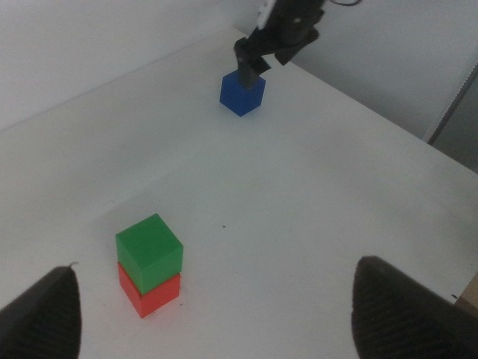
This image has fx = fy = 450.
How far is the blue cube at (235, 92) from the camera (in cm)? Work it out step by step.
Real size ≈ 7.0 cm
Endpoints: (221, 89), (261, 100)
Size in the image = √((261 − 221)² + (100 − 89)²) = 41 px
Distance from the camera = focal length × real size ÷ size in the image = 450 × 7.0 ÷ 41 = 76.8 cm
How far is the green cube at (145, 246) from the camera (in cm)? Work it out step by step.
Real size ≈ 6.8 cm
Endpoints: (132, 226), (168, 279)
Size in the image = √((168 − 132)² + (279 − 226)²) = 64 px
Distance from the camera = focal length × real size ÷ size in the image = 450 × 6.8 ÷ 64 = 47.8 cm
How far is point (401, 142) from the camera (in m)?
0.74
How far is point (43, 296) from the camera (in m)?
0.10
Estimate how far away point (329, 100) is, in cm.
79.1
